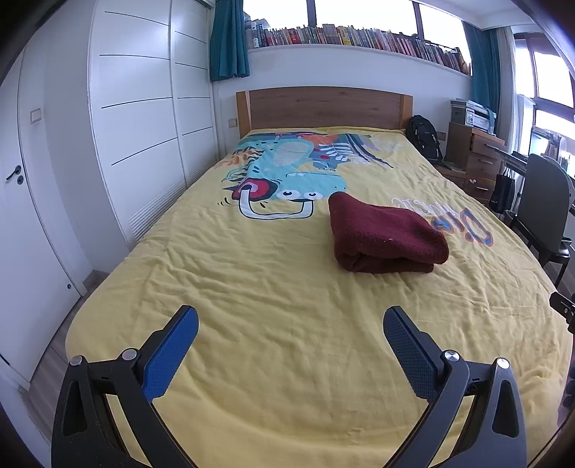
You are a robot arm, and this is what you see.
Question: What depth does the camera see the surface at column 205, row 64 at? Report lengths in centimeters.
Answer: 141.6 centimeters

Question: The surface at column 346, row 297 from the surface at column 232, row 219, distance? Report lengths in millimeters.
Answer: 421 millimeters

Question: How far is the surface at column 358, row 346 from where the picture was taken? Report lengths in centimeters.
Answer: 30.6 centimeters

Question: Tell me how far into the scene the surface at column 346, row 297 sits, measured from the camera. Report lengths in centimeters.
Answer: 38.4 centimeters

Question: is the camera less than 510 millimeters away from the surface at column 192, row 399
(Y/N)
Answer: Y

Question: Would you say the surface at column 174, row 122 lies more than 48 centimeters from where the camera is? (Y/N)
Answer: Y

